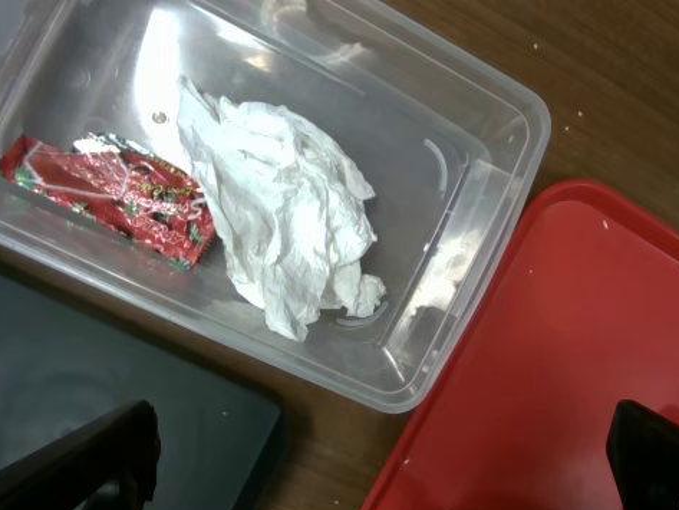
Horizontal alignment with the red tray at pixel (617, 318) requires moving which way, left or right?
right
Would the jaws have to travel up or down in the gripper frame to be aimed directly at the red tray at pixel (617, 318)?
down
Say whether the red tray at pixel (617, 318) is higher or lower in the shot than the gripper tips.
higher
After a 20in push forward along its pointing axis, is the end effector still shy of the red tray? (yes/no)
no
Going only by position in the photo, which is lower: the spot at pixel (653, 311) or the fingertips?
the fingertips
